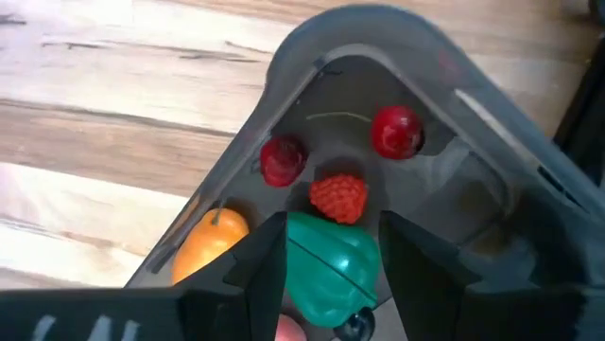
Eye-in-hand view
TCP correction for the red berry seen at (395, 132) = right by 2.5 cm / up by 2.6 cm
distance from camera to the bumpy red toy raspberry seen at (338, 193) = 13.8 cm
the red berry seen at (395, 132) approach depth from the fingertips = 2.8 cm
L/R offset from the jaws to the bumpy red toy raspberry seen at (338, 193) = right by 0.3 cm
